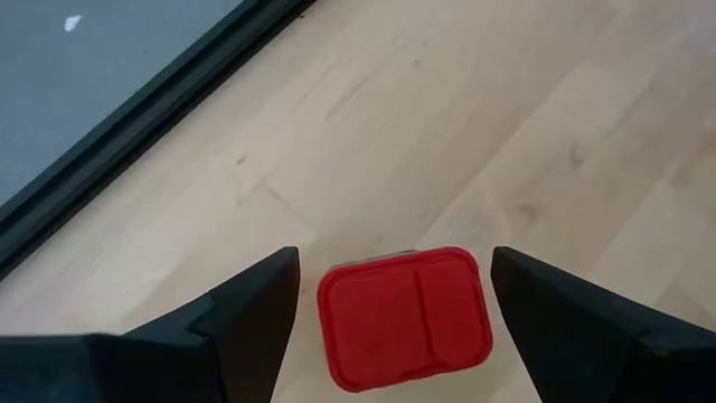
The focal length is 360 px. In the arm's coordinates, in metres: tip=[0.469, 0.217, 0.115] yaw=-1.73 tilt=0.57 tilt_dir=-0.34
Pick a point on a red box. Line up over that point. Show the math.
Red box: pixel (401, 302)
Where the gripper would land: (379, 271)
Offset right in the image ~ 0.008 m
Offset up in the image ~ -0.012 m
Image right, in the arm's axes = (cos(yaw), sin(yaw)) = (cos(-1.73), sin(-1.73)) = (-0.159, -0.987)
Image up, in the arm's axes = (-sin(yaw), cos(yaw)) = (0.987, -0.159)
Move = offset right * image right + offset up * image up = 0.008 * (-0.159, -0.987) + (-0.012) * (0.987, -0.159) = (-0.013, -0.006) m
Target = tip + move = (0.469, 0.217) + (-0.013, -0.006) = (0.456, 0.211) m
Length of the move = sqrt((-0.013)**2 + (-0.006)**2) = 0.014 m
Lined up before moving (within 0.02 m)? 0.014 < 0.02, so yes
